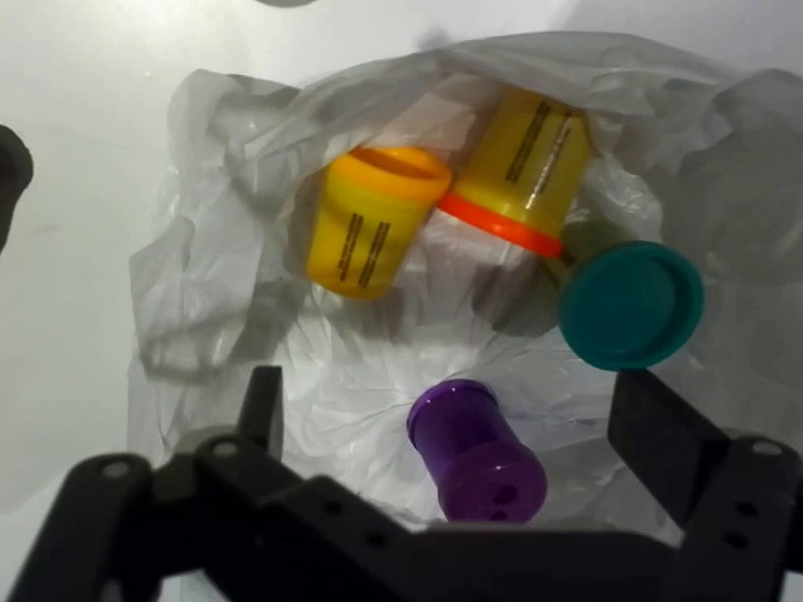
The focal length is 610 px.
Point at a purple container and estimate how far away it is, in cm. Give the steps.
Pixel: (478, 455)
Edge pixels: (431, 478), (516, 436)
Span in pixels = sqrt((516 - 431)^2 + (478 - 436)^2) = 95 px
Real span: about 4.1 cm
Distance from the camera = focal length * real span / span in pixels = 610 * 4.1 / 95 = 26.3 cm
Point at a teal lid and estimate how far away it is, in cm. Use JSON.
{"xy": [632, 305], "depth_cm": 23.1}
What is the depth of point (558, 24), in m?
0.237
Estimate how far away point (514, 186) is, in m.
0.220
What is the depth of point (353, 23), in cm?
23.8
